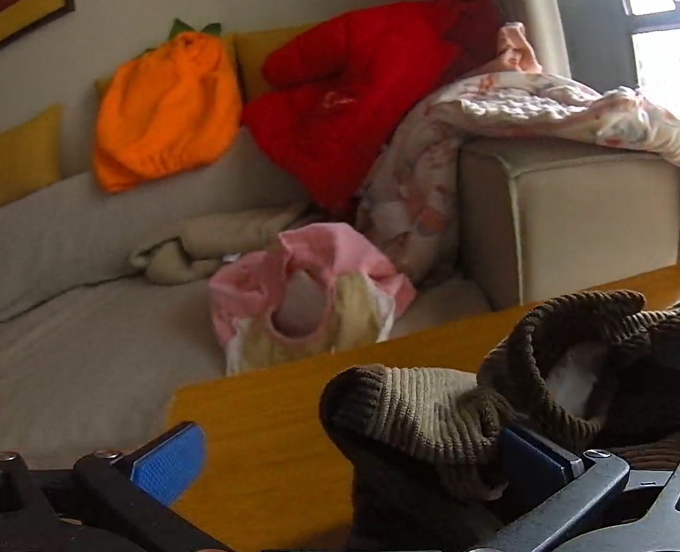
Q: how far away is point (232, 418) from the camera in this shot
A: Approximately 33.7 cm.
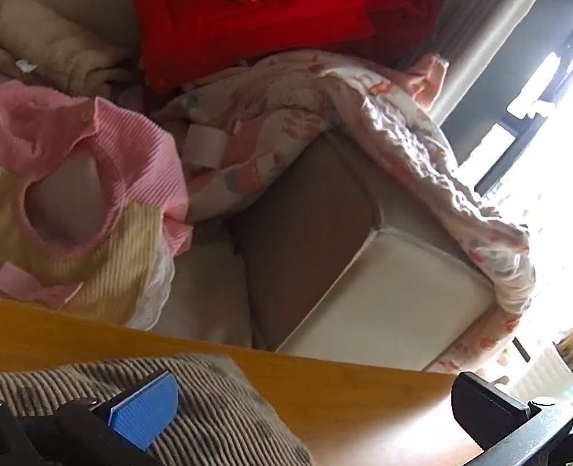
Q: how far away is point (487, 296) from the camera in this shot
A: Approximately 45.7 cm.
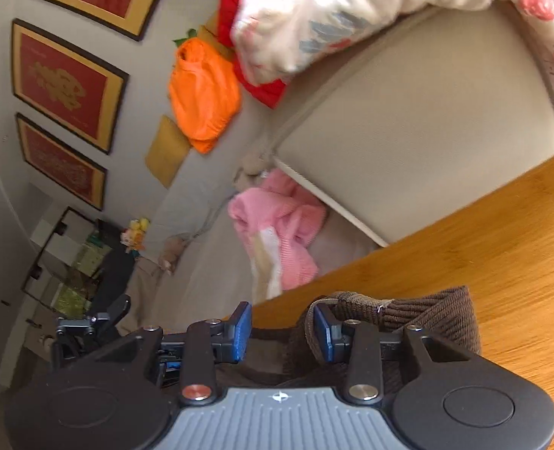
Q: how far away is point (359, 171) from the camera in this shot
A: Approximately 22.6 cm.
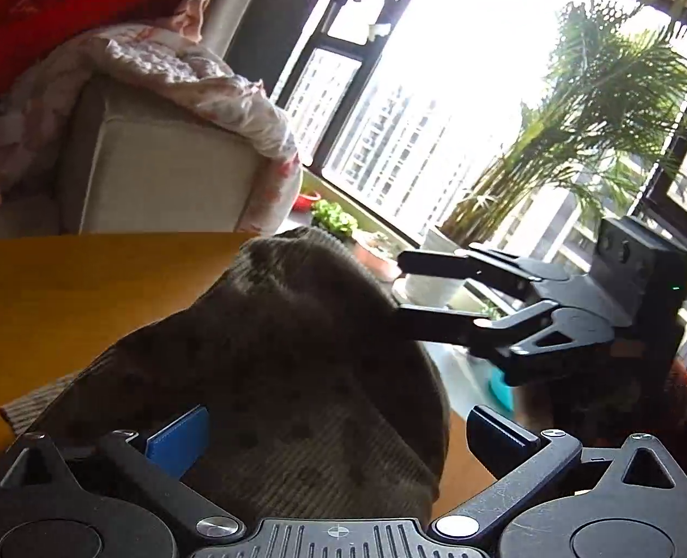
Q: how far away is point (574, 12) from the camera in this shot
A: Approximately 145.7 cm.
